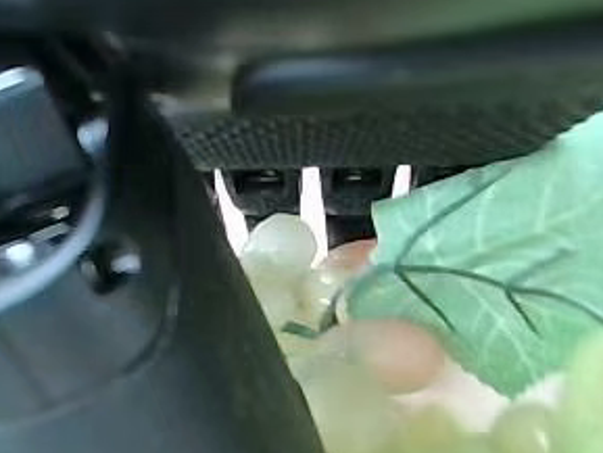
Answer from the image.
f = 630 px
Let me know the depth of pixel (497, 330). Measure in cm. Answer: 12.4 cm.
Depth of pixel (560, 278) from the viewer in cm? Answer: 12.4 cm.
Report the depth value at pixel (55, 316). Measure in cm. Answer: 4.9 cm.
